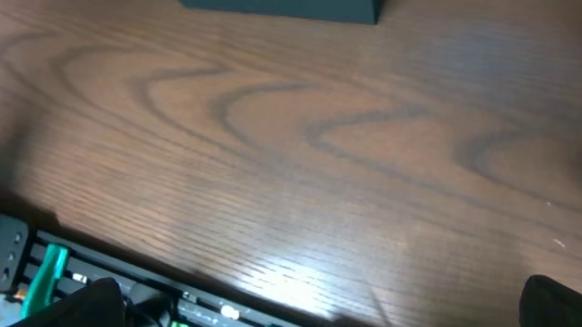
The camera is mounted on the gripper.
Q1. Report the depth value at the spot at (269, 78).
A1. Roughly 40.0 centimeters from the viewpoint.

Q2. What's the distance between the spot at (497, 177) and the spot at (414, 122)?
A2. They're about 8.4 centimeters apart.

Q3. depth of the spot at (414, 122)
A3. Roughly 35.8 centimeters from the viewpoint.

